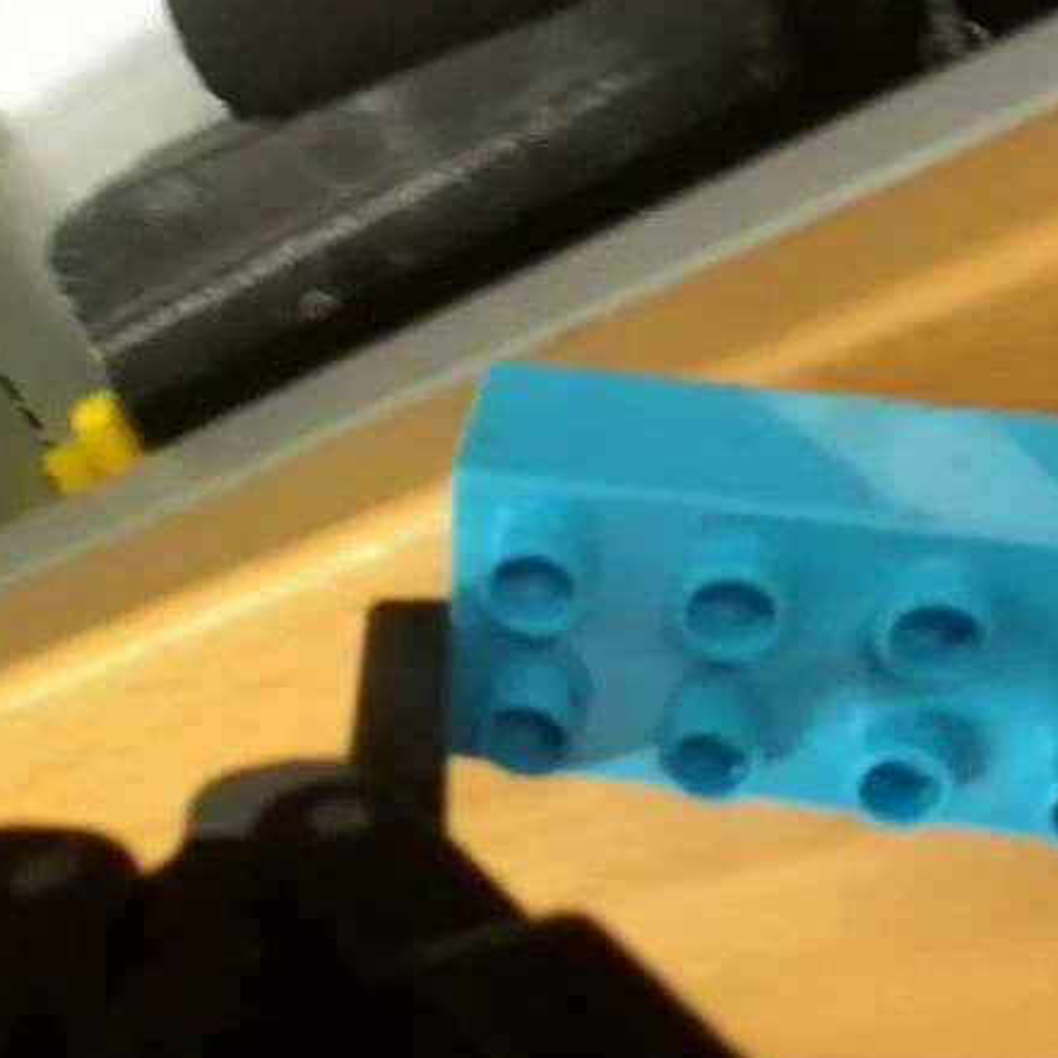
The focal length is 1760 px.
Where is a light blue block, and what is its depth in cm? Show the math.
Location: (830, 587)
Edges: (827, 808), (871, 399)
Apparent span = sqrt((871 - 827)**2 + (808 - 399)**2) = 411 px
Physical span ~ 3.5 cm
Distance = focal length * physical span / apparent span = 1760 * 3.5 / 411 = 15.0 cm
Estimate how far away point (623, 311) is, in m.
0.215
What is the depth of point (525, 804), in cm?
21.6
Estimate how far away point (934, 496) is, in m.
0.140
